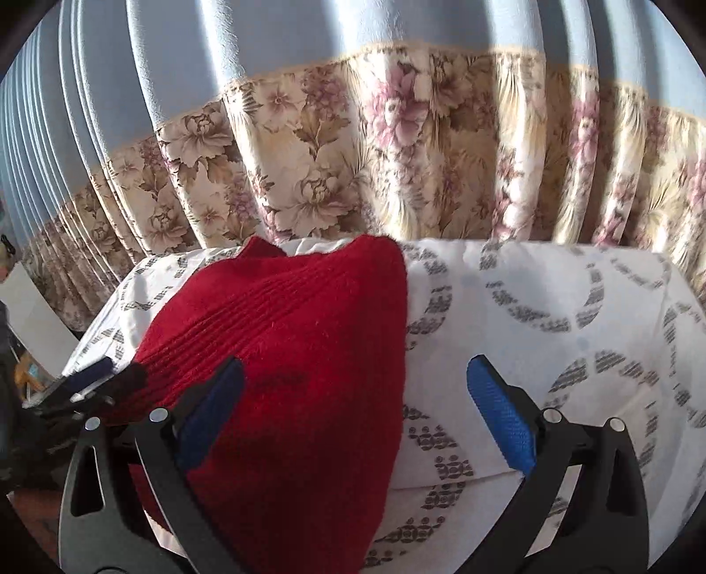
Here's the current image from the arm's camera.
[request] How much more distant than the point at (407,102) is the point at (148,266)?
[reply] It's 0.135 m deeper.
[request] Could you estimate how far the point at (519,248) is from the camera?
[reply] Approximately 0.285 m.
[request] Roughly how much farther back than the point at (276,359) is the point at (394,79)?
[reply] The point at (394,79) is 0.128 m farther back.
[request] Of the point at (422,150) and the point at (418,65), which sits deeper in the scene?
[reply] It would be the point at (422,150).
